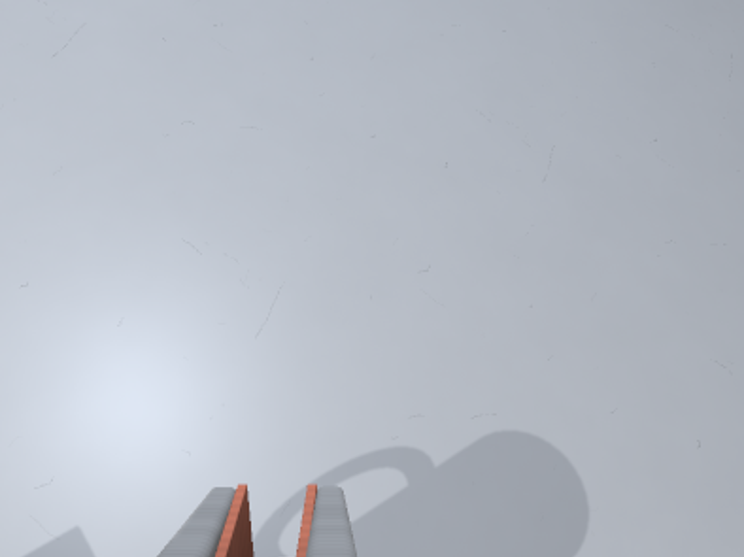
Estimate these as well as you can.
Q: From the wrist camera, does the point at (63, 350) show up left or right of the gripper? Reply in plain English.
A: Relative to the gripper, the point at (63, 350) is on the left.
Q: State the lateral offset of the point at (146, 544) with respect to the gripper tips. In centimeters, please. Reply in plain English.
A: I need to move sideways to line up with the point at (146, 544), and the move is 13.0 cm to the left.
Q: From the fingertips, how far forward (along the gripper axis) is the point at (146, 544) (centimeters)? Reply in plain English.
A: The approach depth from the fingertips to the point at (146, 544) is about 27.7 cm.
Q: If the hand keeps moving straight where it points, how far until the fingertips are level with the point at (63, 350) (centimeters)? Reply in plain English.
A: In the gripper's forward direction, the gap from the tips to the point at (63, 350) measures 36.4 cm.
